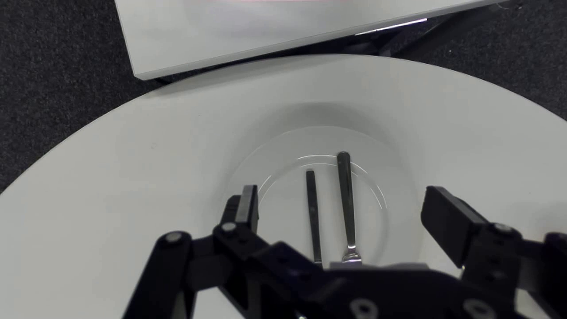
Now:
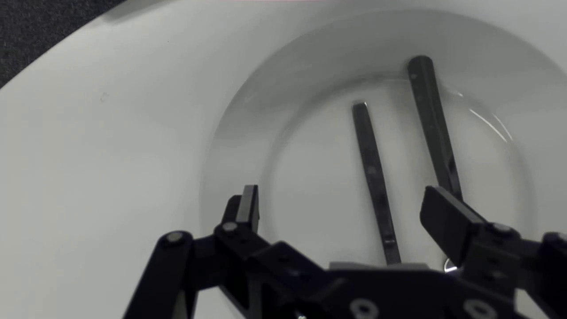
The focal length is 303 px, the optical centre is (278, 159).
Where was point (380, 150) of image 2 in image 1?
[318, 199]
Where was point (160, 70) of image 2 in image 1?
[192, 133]
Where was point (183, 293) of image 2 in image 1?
on the gripper
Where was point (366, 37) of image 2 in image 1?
[318, 139]
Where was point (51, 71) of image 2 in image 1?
[116, 123]
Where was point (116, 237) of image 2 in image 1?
[156, 233]
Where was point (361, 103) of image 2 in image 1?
[311, 170]
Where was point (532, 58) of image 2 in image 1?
[398, 163]
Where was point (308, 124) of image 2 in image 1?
[281, 180]
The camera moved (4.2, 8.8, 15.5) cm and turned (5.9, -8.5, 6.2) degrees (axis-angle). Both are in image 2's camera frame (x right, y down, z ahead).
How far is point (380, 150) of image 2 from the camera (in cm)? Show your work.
Same point in image 1: (318, 199)
Lens distortion: small
Without the rotation = (318, 199) rotated by (-5.9, 8.5, -6.2) degrees = (372, 226)
Shift in y = 226 − 150 = 76 px
Pixels from centre = 226 − 159 = 67 px
Depth = (focal length × move down − pixels from centre × move ahead) / shift = (303 × 8.8 − 67 × 15.5) / 76 = (2666.4 − 1038.5) / 76 = 1627.9 / 76 = 21.4 cm
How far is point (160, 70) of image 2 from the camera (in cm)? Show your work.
Same point in image 1: (192, 133)
Lens distortion: small
Without the rotation = (192, 133) rotated by (-5.9, 8.5, -6.2) degrees = (238, 171)
Shift in y = 171 − 70 = 101 px
Pixels from centre = 171 − 159 = 12 px
Depth = (focal length × move down − pixels from centre × move ahead) / shift = (303 × 8.8 − 12 × 15.5) / 101 = (2666.4 − 186) / 101 = 2480.4 / 101 = 24.6 cm
